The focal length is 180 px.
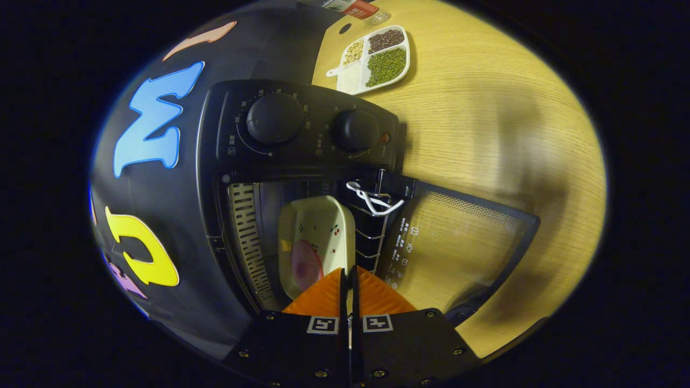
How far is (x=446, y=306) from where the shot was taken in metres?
0.12

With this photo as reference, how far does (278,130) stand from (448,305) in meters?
0.23

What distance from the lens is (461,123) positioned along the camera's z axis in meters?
0.12

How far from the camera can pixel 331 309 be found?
3.10 inches

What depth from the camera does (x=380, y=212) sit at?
13.8 centimetres

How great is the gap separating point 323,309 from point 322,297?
13 millimetres

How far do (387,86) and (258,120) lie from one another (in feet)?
0.58

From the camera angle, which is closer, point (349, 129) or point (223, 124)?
point (223, 124)

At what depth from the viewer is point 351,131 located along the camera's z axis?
116 mm

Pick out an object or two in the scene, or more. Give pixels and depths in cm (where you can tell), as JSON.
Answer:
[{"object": "oblong dish", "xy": [318, 237]}, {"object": "black electric oven", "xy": [302, 134], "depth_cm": 10.8}]

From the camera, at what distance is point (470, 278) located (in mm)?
110

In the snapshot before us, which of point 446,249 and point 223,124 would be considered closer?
point 223,124

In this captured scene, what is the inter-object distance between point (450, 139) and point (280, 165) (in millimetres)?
148

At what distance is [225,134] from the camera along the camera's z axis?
0.08 meters

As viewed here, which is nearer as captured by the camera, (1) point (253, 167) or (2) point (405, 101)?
(1) point (253, 167)

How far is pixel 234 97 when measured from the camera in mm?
73

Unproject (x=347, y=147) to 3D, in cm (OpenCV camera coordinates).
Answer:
(0.0, -4.3, 12.6)

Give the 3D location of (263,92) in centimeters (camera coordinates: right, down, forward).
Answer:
(-5.4, -7.6, 8.2)
